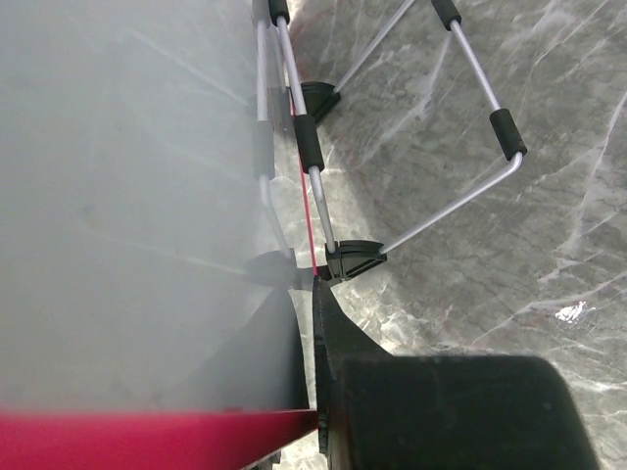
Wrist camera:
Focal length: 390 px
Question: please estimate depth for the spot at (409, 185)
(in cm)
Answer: 28 cm.

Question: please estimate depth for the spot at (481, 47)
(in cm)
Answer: 23 cm.

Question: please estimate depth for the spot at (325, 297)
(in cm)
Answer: 11 cm.

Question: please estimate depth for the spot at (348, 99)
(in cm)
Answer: 32 cm.

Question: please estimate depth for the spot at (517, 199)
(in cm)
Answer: 22 cm.

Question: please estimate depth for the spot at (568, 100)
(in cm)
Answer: 19 cm.

